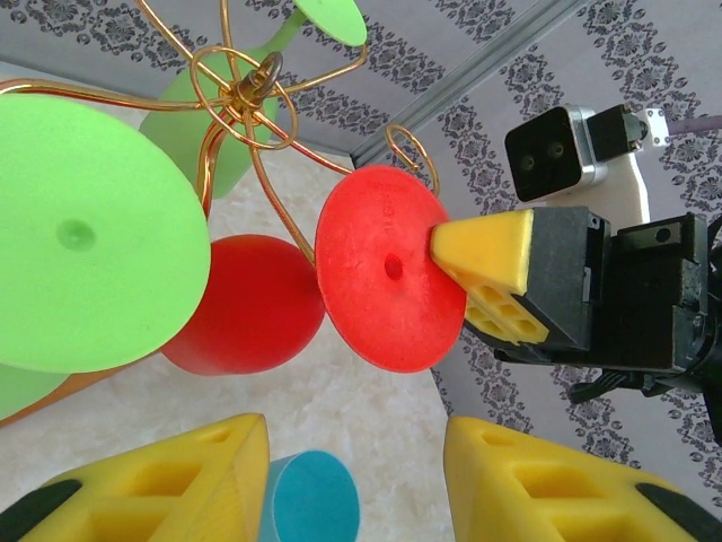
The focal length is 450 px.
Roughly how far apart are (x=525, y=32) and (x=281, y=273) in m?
0.70

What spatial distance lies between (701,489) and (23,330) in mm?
793

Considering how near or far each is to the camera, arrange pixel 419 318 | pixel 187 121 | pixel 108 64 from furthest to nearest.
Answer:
pixel 108 64 → pixel 187 121 → pixel 419 318

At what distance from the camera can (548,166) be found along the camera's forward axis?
0.745 ft

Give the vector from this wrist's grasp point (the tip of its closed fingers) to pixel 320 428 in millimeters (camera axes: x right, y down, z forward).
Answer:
(-42, 162, 472)

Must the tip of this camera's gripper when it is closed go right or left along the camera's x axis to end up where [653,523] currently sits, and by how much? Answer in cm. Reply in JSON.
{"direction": "right", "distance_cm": 3.7}

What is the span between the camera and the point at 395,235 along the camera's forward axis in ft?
0.53

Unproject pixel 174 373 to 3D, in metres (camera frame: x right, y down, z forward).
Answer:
(-0.186, 0.102, 0.460)

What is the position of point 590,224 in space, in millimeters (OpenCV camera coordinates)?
(103, -22, 191)

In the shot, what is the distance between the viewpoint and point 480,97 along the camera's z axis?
2.567 feet

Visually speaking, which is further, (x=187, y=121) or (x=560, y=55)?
(x=560, y=55)

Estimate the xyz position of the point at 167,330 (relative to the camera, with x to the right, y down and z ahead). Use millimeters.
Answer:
(-52, 16, 124)

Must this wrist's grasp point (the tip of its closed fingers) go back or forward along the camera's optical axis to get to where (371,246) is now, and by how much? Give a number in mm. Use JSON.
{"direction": "forward", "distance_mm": 60}

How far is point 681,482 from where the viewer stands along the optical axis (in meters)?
0.61

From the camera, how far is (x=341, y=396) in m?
0.61

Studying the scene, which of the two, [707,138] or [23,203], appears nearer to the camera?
[23,203]

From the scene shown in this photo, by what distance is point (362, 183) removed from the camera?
6.02 inches

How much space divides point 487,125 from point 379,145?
224mm

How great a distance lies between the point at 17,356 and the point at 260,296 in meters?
0.12

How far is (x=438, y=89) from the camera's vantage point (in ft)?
2.64

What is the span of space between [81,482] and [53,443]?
383 millimetres

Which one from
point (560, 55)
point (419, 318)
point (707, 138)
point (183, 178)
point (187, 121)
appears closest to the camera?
point (183, 178)

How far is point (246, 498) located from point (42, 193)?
0.303ft

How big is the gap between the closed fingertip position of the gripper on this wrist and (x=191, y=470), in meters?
0.04

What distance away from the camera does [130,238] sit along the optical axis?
0.13 metres

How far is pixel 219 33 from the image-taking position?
1.815 ft

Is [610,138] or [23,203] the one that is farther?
[610,138]
